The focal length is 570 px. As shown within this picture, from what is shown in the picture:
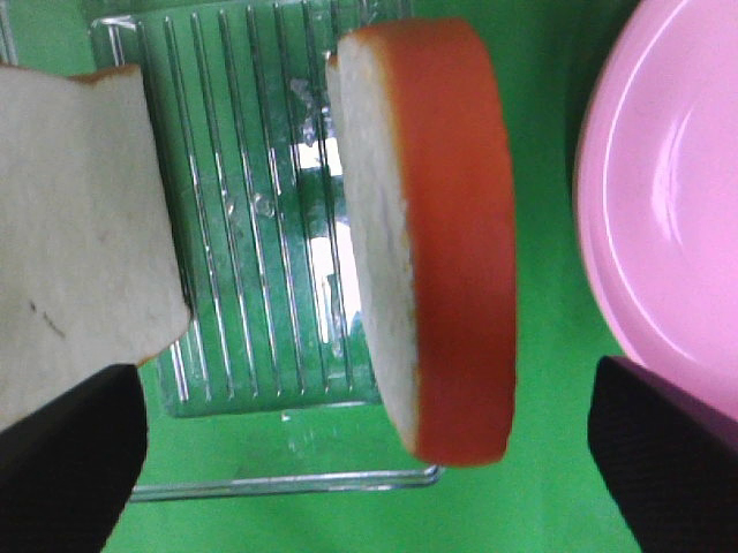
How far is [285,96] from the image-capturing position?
0.751 ft

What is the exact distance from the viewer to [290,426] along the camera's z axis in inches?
10.30

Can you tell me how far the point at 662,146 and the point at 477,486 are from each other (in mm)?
166

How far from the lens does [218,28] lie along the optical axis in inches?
8.85

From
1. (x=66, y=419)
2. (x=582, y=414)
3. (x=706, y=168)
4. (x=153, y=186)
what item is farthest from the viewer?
(x=582, y=414)

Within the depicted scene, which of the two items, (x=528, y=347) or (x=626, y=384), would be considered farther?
(x=528, y=347)

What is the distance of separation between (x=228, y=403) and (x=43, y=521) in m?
0.179

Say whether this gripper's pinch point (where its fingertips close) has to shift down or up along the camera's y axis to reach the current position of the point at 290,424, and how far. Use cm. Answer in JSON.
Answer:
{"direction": "down", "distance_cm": 4.8}

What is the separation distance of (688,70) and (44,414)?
215mm

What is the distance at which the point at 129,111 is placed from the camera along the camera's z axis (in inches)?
8.51

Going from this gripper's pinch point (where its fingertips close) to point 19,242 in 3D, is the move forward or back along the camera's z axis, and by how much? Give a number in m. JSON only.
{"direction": "forward", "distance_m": 0.034}

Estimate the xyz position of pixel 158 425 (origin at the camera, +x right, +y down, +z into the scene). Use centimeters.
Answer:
(-9.6, 8.1, 26.5)

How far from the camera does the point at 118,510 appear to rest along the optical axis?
10.9 centimetres

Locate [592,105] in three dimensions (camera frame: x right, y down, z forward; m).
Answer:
(0.078, -0.051, 0.200)

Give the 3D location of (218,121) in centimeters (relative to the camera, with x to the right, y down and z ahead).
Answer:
(-6.1, -5.3, 23.3)

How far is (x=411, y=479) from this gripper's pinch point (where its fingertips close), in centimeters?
10.8

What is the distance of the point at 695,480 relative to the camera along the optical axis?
0.088m

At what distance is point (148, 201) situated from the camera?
0.224 m

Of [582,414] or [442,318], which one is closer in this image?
[442,318]

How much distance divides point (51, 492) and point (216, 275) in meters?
0.163

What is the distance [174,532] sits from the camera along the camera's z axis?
0.277 metres

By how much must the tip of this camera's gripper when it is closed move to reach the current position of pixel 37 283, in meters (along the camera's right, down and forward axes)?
(-0.092, -0.023, 0.039)

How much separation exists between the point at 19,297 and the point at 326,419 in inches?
5.73

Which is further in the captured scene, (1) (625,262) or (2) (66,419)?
(1) (625,262)

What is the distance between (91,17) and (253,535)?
0.240m

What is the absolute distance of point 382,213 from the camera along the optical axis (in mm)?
124

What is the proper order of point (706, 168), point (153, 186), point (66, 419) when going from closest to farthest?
point (66, 419) → point (706, 168) → point (153, 186)
